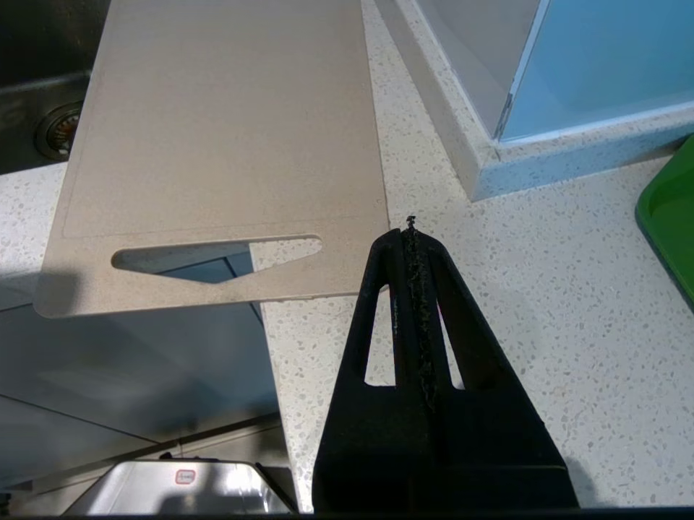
For this image, determine the depth of the cutting board at column 224, row 136. Its depth is about 38.1 centimeters.
i need the depth for pixel column 459, row 179 The depth is 35.4 centimeters.
What distance is pixel column 355, row 113 from the camera at? 38.3 centimeters or so.
